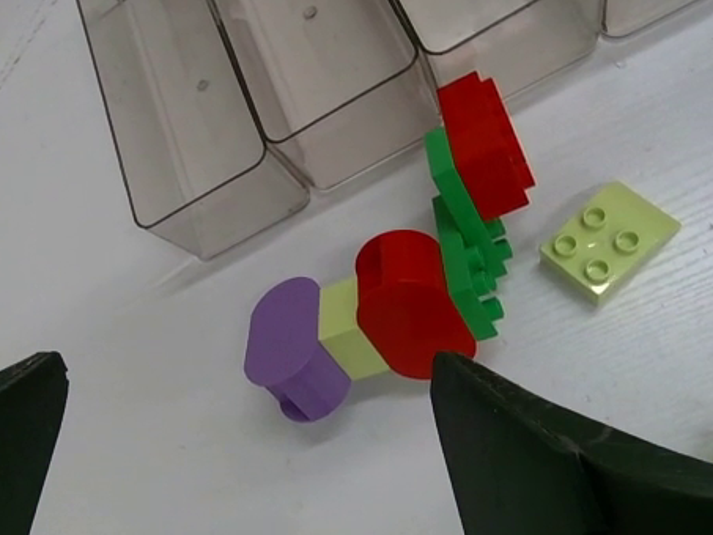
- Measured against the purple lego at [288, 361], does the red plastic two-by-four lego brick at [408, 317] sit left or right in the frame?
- Right.
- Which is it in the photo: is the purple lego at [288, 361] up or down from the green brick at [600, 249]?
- Down.
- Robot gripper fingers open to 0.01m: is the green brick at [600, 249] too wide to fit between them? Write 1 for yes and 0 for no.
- 1
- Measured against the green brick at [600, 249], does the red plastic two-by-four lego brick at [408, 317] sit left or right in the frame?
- Left.
